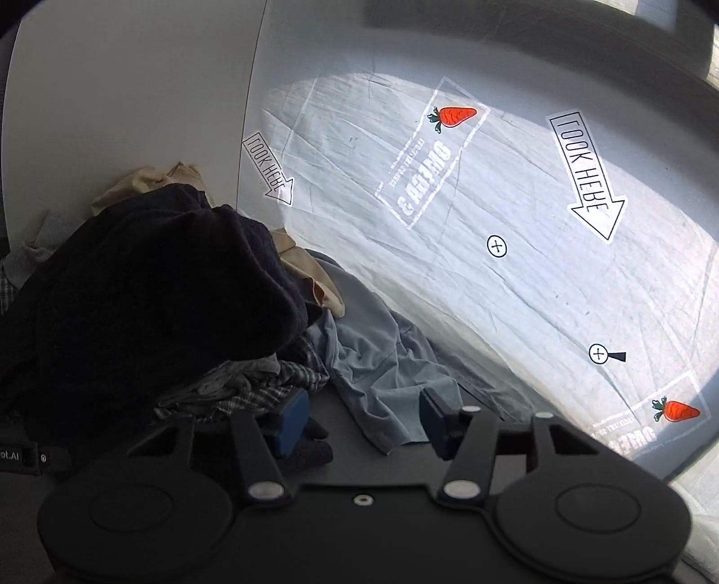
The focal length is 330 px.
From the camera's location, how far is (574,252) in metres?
0.328

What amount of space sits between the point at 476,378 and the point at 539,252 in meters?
0.200

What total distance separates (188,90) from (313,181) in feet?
0.875

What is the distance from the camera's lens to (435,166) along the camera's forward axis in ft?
1.360

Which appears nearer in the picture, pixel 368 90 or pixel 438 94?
pixel 438 94

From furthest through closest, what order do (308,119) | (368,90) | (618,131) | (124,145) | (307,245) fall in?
(307,245) > (308,119) > (368,90) > (124,145) > (618,131)

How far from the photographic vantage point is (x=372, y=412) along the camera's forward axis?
364mm

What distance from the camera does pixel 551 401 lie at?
410 millimetres

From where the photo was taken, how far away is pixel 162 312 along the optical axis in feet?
0.824

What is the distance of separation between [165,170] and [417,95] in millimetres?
370

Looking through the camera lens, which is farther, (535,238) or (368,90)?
(368,90)

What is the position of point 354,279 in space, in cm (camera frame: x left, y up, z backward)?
(2.2, 5.3, -54.0)

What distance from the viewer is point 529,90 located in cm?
29.0

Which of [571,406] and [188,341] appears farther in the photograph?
[571,406]

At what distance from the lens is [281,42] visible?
40.2 cm

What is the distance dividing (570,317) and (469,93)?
0.998 ft

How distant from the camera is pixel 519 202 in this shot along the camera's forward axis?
13.98 inches

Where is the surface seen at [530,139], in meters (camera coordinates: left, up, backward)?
(-0.184, 0.198, -0.315)

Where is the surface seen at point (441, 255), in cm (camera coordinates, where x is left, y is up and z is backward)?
(-10.2, 8.0, -46.2)

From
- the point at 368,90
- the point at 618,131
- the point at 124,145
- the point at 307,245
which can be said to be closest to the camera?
the point at 618,131

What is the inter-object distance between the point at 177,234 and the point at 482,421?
0.854 ft

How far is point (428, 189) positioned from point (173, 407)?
16.03 inches

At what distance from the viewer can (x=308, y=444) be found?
11.77 inches
